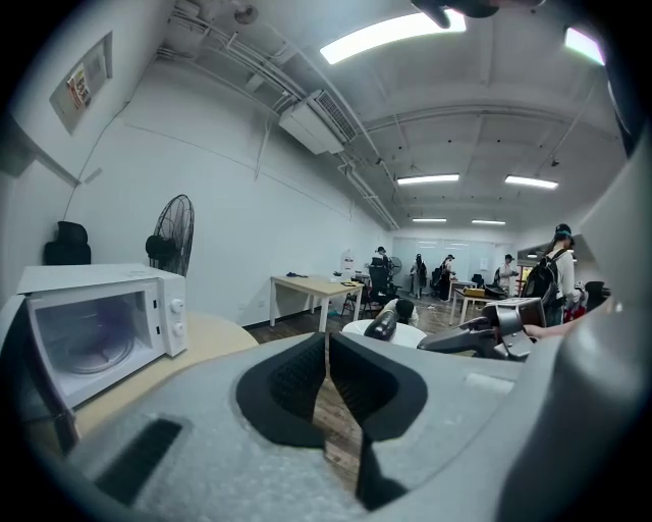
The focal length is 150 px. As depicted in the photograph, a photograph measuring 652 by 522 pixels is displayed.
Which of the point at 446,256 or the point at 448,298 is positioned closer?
the point at 448,298

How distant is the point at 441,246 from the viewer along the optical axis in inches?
214.82

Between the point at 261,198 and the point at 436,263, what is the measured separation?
6.52m

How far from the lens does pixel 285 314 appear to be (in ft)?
8.04

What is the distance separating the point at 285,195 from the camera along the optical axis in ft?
7.30

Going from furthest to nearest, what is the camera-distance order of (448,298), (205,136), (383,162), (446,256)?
(446,256) > (448,298) > (383,162) > (205,136)

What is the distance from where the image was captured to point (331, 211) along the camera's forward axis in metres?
3.23

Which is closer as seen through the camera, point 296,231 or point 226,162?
point 226,162

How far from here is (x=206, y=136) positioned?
1.16 meters

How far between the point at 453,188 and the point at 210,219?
6429 millimetres

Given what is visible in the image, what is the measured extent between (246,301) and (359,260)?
3433 mm

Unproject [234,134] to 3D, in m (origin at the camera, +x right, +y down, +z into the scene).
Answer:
(-1.123, -1.515, 1.416)

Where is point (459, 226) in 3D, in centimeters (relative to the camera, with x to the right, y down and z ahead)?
(557.5, -128.8, 519.6)

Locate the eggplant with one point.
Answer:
(381,324)

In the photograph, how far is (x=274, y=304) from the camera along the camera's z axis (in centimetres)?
223.1

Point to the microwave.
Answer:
(97,321)

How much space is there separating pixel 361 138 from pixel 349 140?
37.92 inches

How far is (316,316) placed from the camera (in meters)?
2.81

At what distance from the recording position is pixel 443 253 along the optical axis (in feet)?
17.76
